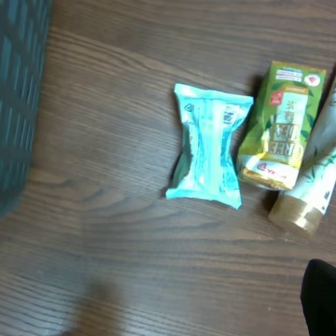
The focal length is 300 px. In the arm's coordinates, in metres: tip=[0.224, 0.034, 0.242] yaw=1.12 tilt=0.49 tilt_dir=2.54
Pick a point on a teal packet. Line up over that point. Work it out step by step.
Teal packet: pixel (211, 144)
Where the gripper would land: (118, 205)
Error right in the image ≈ 0.097 m
Error up in the image ≈ 0.067 m
Image right, in the arm's axes = (cos(yaw), sin(yaw)) = (cos(1.12), sin(1.12)) = (0.436, 0.900)
Image up, in the arm's axes = (-sin(yaw), cos(yaw)) = (-0.900, 0.436)
Move = error right × image right + error up × image up = 0.097 × (0.436, 0.900) + 0.067 × (-0.900, 0.436) = (-0.018, 0.117) m
Target = tip + move = (0.224, 0.034) + (-0.018, 0.117) = (0.206, 0.151) m
Distance to move = √((-0.018)² + 0.117²) = 0.118 m
Already lined up (within 0.02 m)? 0.118 ≥ 0.02, so no
